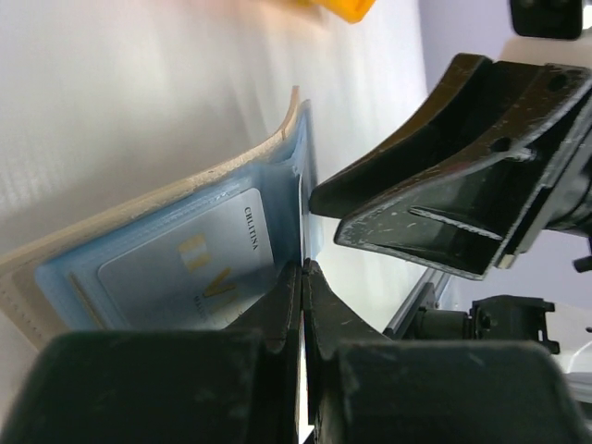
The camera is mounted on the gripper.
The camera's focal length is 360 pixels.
**Find the distance between the point at (481, 314) and the camera. Use inches.**
About 16.7 inches.

**Under 2 inches from the camera, the point at (259, 158)? Answer yes or no.**
No.

**Is the point at (251, 391) farther from the camera than the point at (166, 166), or is it the other way around?**
The point at (166, 166).

**Depth reading at the point at (222, 122)? Use inches.**
About 7.9 inches.

**Is the point at (214, 190) or is the point at (205, 18) the farther one from the camera?**
The point at (205, 18).

**Estimate the true distance between the point at (481, 314) and the point at (251, 391). Use inches.**
About 18.0 inches.

